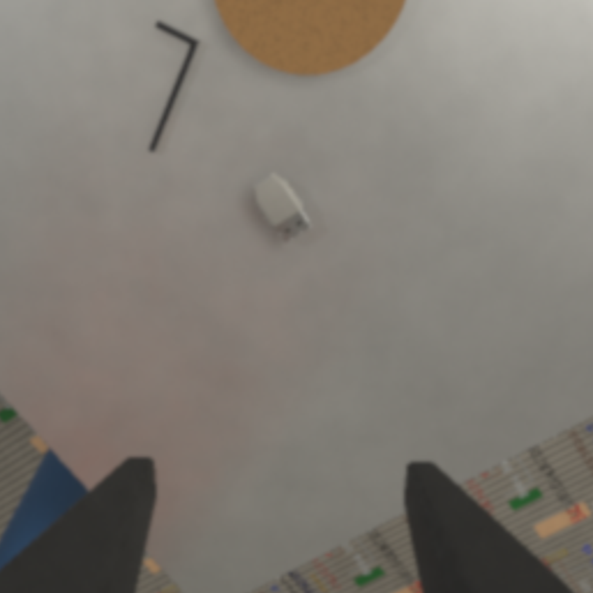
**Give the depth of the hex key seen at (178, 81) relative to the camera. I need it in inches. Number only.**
12.9

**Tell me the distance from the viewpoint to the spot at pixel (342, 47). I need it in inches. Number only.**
12.7

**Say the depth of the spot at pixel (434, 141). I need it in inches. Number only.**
13.6

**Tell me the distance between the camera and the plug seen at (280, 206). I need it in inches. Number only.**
13.6

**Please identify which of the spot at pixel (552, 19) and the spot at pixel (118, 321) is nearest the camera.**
spot at pixel (552, 19)

